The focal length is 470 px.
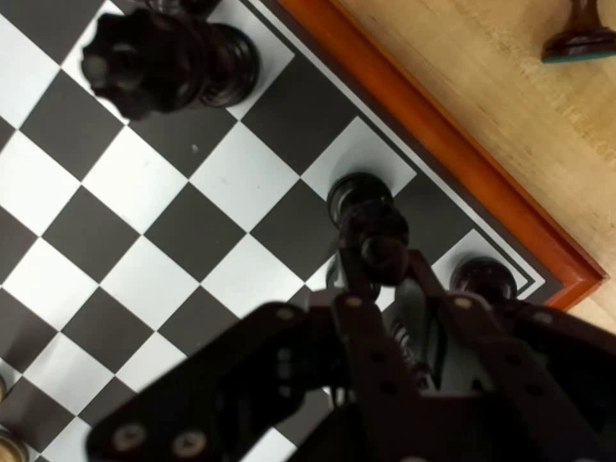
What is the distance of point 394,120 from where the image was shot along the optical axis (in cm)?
22.2

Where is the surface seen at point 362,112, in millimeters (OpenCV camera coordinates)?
(26, -55, 220)

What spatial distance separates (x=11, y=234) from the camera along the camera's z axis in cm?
24.7

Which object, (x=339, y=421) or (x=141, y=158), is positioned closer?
(x=339, y=421)

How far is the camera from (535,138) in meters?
0.24

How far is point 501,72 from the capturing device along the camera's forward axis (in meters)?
0.23

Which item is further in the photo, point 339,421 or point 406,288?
point 406,288

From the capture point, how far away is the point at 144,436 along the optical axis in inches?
3.13

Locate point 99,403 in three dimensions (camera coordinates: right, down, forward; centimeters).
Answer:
(-12.3, 10.2, 27.5)

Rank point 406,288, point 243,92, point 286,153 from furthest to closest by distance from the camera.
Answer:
1. point 286,153
2. point 243,92
3. point 406,288

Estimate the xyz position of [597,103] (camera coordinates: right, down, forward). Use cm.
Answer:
(14.2, -6.3, 23.4)

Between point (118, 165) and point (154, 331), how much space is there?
3.67 inches

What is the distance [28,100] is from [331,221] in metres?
0.16

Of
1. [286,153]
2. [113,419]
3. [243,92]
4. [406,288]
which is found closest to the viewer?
[113,419]

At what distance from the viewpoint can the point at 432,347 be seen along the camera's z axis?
0.13 metres

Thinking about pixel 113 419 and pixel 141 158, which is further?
pixel 141 158

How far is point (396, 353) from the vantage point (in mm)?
98

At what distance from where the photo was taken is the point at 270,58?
21.5 cm

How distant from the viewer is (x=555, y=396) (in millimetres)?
86

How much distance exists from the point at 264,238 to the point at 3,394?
186 mm

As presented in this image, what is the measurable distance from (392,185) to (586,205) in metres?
0.11

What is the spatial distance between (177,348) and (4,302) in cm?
9.9

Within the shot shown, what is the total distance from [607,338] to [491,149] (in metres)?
0.15
